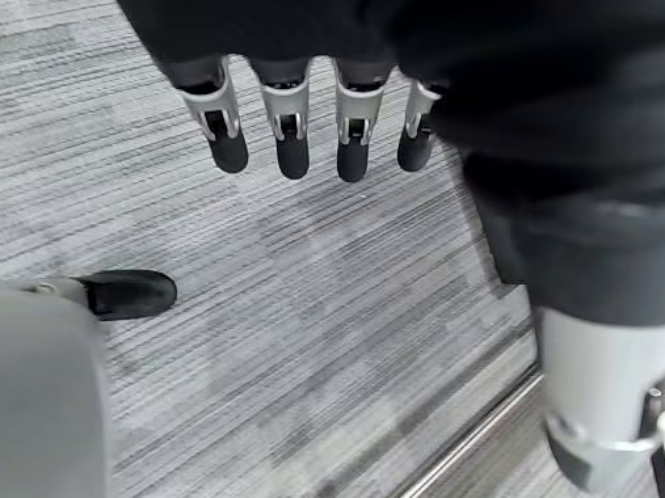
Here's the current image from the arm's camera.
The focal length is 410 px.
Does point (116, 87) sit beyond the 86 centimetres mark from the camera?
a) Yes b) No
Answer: b
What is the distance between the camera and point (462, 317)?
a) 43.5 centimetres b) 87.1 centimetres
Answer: b
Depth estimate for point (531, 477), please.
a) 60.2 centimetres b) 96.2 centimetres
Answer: b
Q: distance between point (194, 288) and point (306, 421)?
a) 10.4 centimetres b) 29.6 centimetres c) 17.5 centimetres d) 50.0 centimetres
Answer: b
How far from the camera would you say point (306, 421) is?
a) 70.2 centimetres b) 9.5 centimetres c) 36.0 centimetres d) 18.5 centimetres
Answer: a
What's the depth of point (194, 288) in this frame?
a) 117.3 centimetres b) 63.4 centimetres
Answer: b
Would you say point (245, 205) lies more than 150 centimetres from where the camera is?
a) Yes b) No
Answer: b
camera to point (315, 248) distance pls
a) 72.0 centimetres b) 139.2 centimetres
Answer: a
